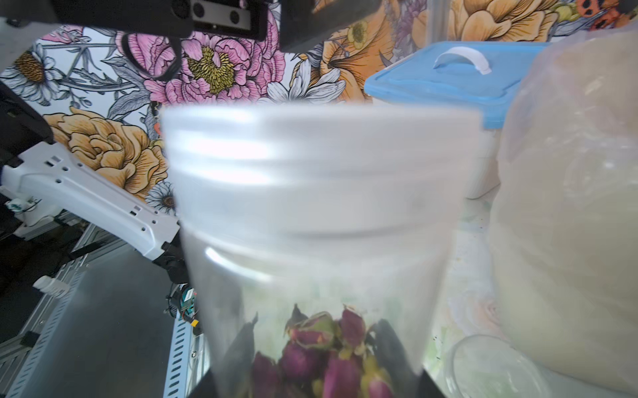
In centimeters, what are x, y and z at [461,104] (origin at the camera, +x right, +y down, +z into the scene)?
(22.7, -14.8, 34.1)

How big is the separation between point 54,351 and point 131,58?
23.89 inches

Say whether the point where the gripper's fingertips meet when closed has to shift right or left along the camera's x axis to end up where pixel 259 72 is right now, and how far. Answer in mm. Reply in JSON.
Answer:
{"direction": "left", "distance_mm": 133}

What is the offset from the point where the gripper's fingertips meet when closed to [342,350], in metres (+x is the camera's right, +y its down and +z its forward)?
(0.027, 0.075, 0.116)

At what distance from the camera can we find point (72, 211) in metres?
0.313

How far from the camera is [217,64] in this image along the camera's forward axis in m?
0.514

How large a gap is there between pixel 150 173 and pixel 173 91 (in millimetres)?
214

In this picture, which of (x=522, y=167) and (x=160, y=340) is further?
(x=160, y=340)

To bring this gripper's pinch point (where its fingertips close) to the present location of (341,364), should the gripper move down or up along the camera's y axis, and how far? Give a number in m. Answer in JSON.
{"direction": "down", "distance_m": 0.068}

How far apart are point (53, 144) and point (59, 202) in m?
0.074

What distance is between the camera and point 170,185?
62.6cm

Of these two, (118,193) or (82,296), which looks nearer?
(118,193)

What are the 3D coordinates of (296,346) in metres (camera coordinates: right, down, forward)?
(-0.019, 0.151, 0.261)

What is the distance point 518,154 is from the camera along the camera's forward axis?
0.534ft

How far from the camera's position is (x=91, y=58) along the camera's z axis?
445 millimetres

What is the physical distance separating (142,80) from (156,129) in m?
0.099

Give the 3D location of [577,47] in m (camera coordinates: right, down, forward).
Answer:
(0.232, -0.132, 0.196)

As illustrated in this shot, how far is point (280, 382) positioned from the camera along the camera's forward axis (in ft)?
0.530

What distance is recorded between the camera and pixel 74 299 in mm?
574

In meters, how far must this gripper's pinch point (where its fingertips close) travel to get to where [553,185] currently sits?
0.158

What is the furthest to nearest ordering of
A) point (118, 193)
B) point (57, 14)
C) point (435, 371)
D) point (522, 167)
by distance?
point (118, 193) → point (435, 371) → point (522, 167) → point (57, 14)

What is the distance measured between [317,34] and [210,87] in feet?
1.711

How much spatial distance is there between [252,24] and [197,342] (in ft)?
1.495

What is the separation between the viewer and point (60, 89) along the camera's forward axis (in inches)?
17.86

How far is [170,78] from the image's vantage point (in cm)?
49.7

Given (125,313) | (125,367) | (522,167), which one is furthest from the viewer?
(125,313)
